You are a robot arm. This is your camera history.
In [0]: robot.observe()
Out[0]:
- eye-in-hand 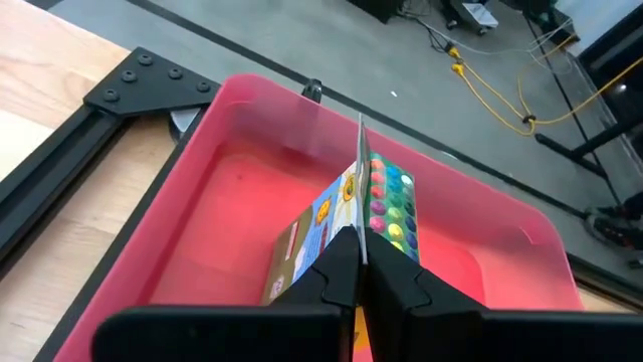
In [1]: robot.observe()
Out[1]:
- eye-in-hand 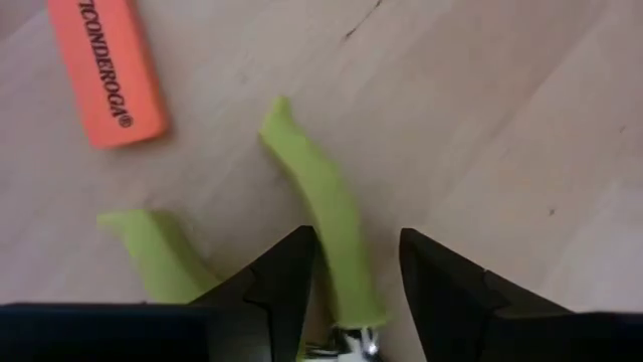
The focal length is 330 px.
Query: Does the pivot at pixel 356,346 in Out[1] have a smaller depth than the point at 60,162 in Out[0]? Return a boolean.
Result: True
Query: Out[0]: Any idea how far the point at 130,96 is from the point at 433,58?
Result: Approximately 2.59 metres.
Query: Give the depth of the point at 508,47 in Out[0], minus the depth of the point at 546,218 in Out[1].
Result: 3.16 metres.
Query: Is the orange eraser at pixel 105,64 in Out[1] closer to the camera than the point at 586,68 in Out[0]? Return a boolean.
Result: True
